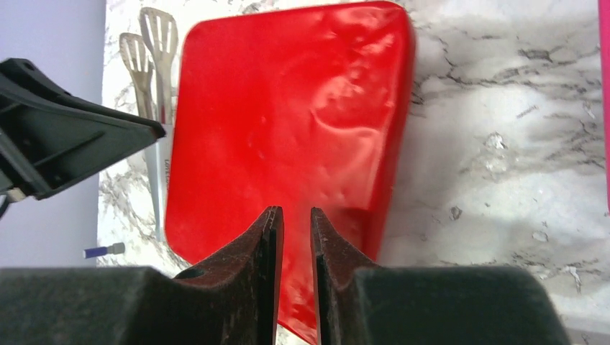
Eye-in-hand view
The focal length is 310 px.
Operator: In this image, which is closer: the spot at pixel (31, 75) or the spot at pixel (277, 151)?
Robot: Should be the spot at pixel (277, 151).
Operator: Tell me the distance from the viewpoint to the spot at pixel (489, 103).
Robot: It's 17.1 centimetres away.
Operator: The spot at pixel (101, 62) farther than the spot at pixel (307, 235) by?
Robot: The spot at pixel (101, 62) is farther by 46.6 centimetres.
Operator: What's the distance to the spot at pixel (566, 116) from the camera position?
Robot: It's roughly 14.9 centimetres from the lens.
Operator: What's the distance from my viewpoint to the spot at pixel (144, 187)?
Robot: About 46.4 centimetres.
